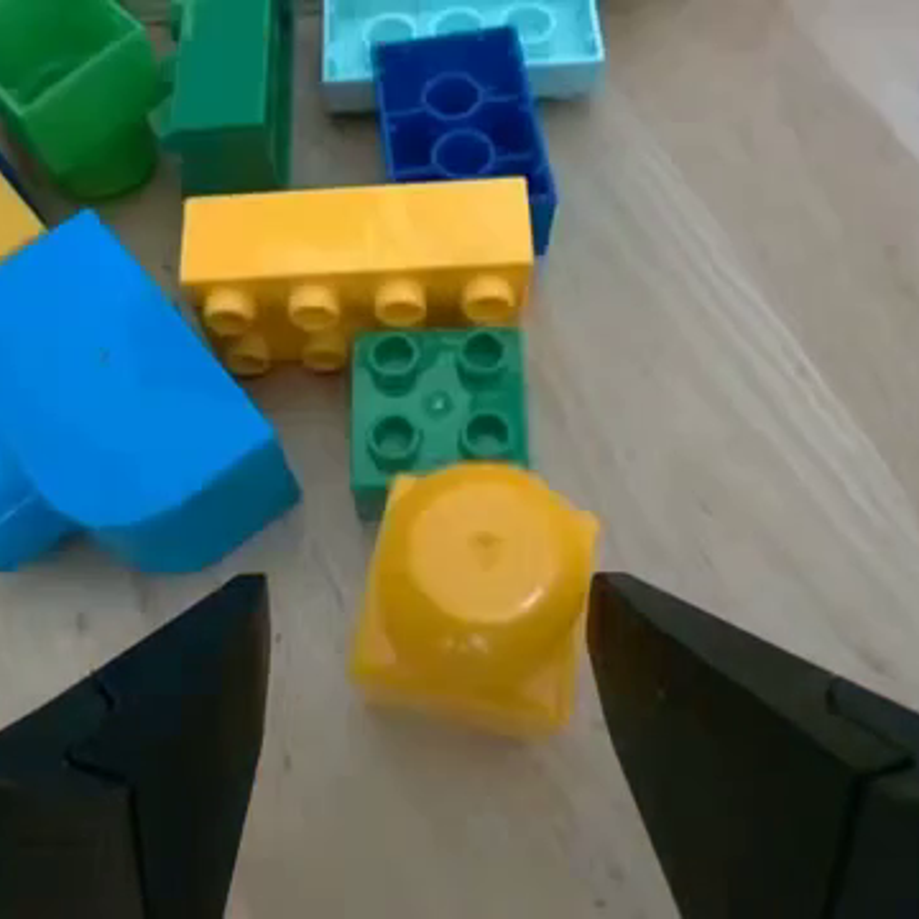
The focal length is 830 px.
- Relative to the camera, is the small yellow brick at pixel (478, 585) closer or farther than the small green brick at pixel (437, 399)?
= closer
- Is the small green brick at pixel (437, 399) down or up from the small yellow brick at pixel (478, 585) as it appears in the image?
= up
